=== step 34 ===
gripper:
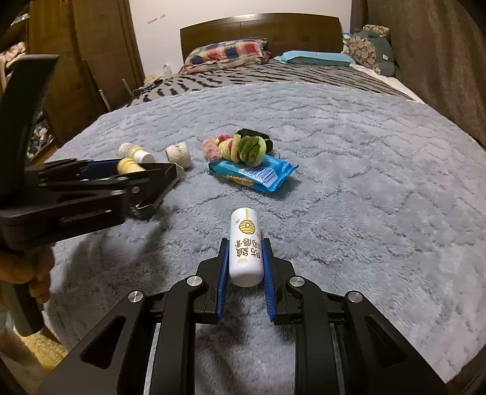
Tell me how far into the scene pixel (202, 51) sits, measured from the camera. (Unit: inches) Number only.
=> 46.4
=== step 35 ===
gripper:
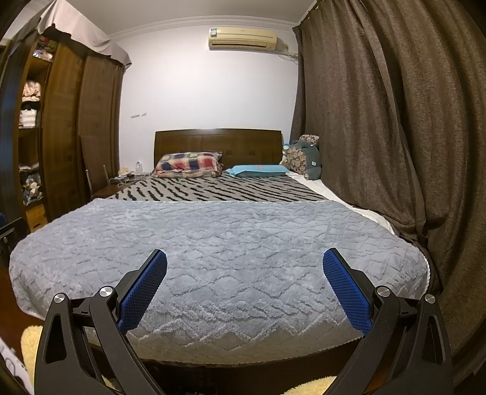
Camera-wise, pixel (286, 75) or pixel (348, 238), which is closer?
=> pixel (348, 238)
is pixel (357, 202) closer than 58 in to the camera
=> Yes
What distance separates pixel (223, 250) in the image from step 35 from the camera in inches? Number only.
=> 20.7
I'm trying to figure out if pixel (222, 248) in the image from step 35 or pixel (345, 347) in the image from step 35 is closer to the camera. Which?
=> pixel (345, 347) in the image from step 35
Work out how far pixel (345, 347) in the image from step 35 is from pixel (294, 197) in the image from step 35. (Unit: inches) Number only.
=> 37.0
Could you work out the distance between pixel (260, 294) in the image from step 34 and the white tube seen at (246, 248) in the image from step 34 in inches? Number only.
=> 1.3
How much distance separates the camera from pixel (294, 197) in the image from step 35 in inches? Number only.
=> 46.3
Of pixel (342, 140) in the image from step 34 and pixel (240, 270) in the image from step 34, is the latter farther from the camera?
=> No
